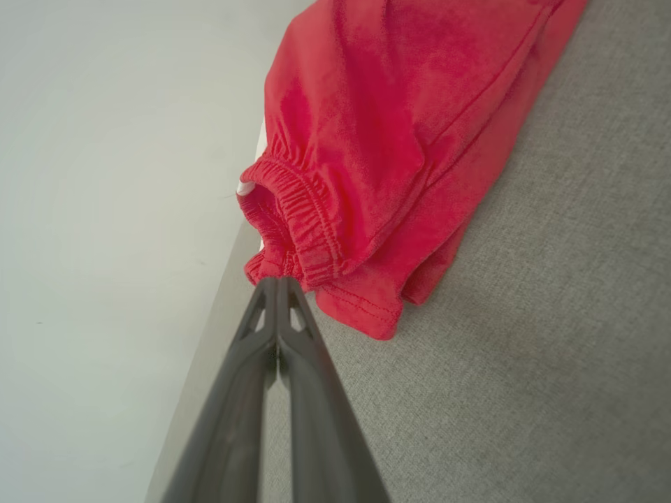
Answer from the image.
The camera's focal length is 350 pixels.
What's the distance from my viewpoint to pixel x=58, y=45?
About 36.8 centimetres from the camera.
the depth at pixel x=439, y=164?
Roughly 18.2 centimetres from the viewpoint.
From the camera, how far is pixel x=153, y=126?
About 45.3 centimetres from the camera.
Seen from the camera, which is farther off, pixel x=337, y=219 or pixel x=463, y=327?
Pixel x=463, y=327 is more distant.
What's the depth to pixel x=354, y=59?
Pixel x=354, y=59 sits about 17.5 centimetres away.
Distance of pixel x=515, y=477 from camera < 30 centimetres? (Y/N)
Y.
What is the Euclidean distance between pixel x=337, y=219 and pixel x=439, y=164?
Looks like 5.8 centimetres.
